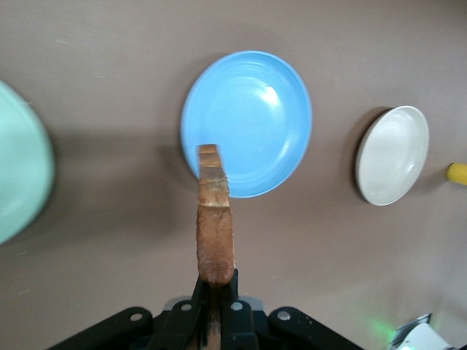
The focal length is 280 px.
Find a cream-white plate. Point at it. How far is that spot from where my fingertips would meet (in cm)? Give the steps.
Where the fingertips would meet: at (218, 284), depth ≈ 16.4 cm
Cream-white plate: at (392, 151), depth ≈ 57.4 cm
Ahead = object depth − fingertip depth = 57.4 − 16.4 = 41.0 cm
Right of the fingertips ≈ 33.1 cm
Down from the fingertips ≈ -11.7 cm
Total distance = √(ahead² + right² + down²) = √(41.0² + 33.1² + (-11.7)²) = 54.0 cm
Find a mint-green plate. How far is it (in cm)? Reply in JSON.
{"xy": [26, 153], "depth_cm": 28.9}
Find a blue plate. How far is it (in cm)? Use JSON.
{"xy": [249, 106], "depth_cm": 39.7}
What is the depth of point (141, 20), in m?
0.314
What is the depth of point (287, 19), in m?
0.392
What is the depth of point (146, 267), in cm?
40.4
